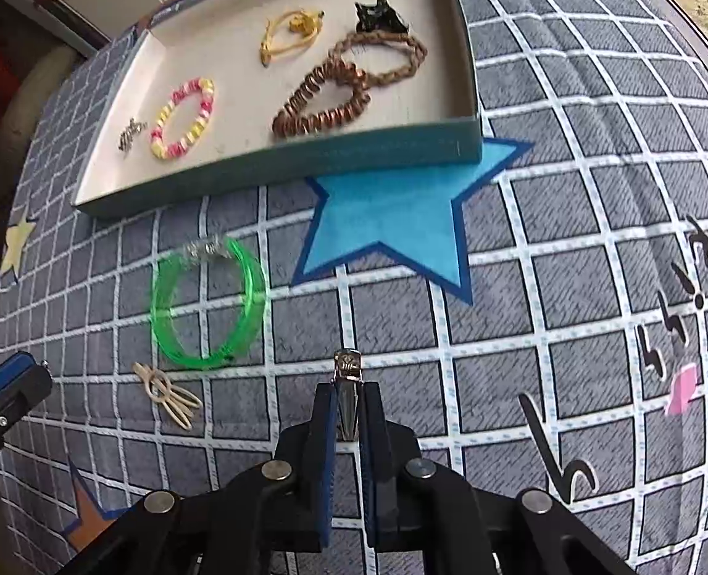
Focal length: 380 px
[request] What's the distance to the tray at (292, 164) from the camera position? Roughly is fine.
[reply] I'd say 19 cm.
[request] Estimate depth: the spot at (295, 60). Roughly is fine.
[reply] Depth: 23 cm.
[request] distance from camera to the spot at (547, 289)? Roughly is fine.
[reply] The depth is 15 cm.
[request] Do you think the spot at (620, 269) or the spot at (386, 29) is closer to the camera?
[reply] Pretty sure it's the spot at (620, 269).
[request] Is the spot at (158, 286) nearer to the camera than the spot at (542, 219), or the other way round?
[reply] Closer: the spot at (542, 219)
